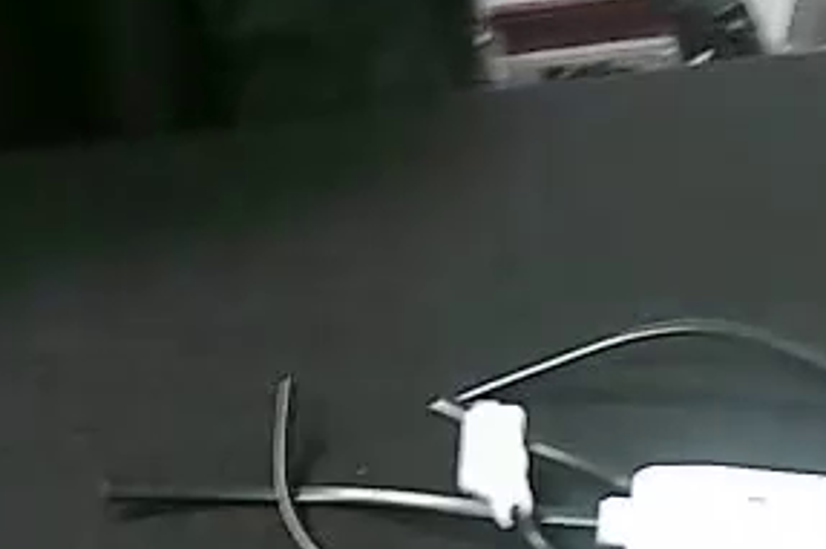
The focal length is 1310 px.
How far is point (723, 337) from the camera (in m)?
0.376
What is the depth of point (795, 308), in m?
0.385
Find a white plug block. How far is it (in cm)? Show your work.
Pixel: (490, 449)
Edge pixels: (495, 400), (495, 521)
Span in pixels = 521 - 400 = 121 px
Real span ≈ 3.1 cm
Depth = focal length × real span / span in pixels = 1310 × 3.1 / 121 = 33.6 cm
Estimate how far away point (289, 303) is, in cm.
38.9
